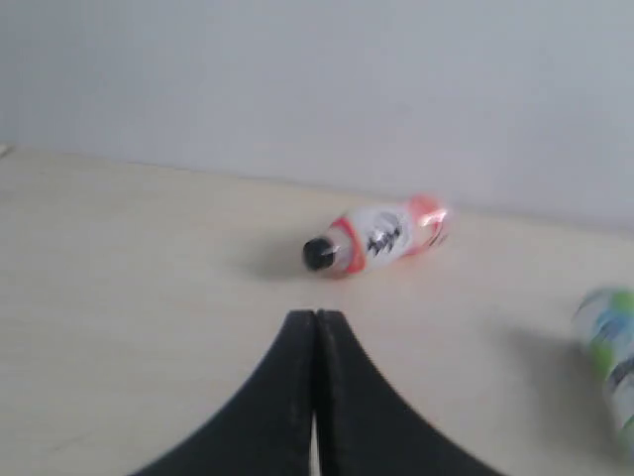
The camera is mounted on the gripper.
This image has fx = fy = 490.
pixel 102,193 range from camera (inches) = 23.2
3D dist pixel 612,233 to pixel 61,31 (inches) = 32.0
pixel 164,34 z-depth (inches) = 24.0
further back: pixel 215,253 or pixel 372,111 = pixel 372,111
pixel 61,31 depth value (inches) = 23.8
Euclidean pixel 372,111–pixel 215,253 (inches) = 11.8
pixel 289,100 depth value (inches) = 25.8
